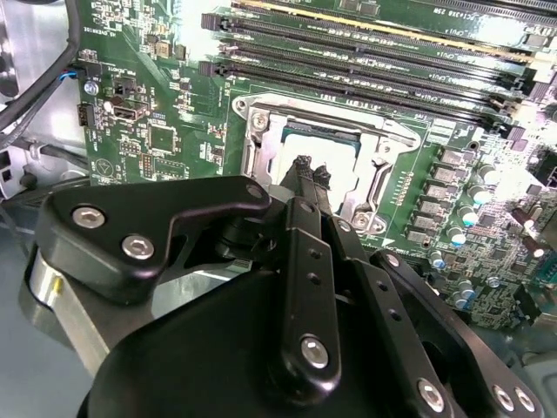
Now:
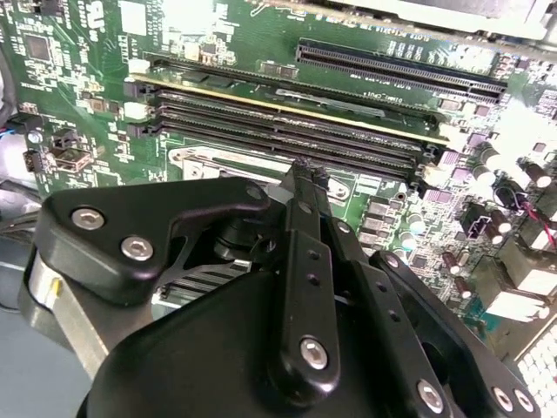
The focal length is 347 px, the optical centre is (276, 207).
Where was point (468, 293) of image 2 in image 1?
[541, 252]
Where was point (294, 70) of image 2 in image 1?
[375, 7]
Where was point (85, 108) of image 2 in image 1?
[149, 54]
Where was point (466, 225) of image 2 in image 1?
[542, 175]
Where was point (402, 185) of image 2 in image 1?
[478, 131]
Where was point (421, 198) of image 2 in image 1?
[505, 137]
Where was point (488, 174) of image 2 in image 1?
out of view
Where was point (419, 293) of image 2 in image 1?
on the gripper
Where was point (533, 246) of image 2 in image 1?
out of view
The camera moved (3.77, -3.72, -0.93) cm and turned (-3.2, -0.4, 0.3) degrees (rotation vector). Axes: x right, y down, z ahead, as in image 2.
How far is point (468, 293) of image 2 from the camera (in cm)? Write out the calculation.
Same point in image 1: (541, 252)
Lens distortion: small
Without the rotation = (541, 252) rotated by (3.2, 0.4, -0.3) degrees = (544, 231)
Shift in x = 544 - 468 = 76 px
Pixels from centre = 544 - 276 = 268 px
Depth = (focal length * move right - pixels from centre * move ahead) / shift = (347 * 3.77 - 268 * (-0.93)) / 76 = (1308.19 - (-249.24)) / 76 = 1557.43 / 76 = 20.5 cm
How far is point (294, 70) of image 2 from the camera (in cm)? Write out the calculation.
Same point in image 1: (375, 7)
Lens distortion: small
Without the rotation = (375, 7) rotated by (3.2, 0.4, -0.3) degrees = (380, -21)
Shift in y = -21 - 70 = -91 px
Pixels from centre = -21 - 207 = -228 px
Depth = (focal length * move down - pixels from centre * move ahead) / shift = (347 * (-3.72) - (-228) * (-0.93)) / (-91) = (-1290.84 - 212.04) / (-91) = -1502.88 / (-91) = 16.5 cm
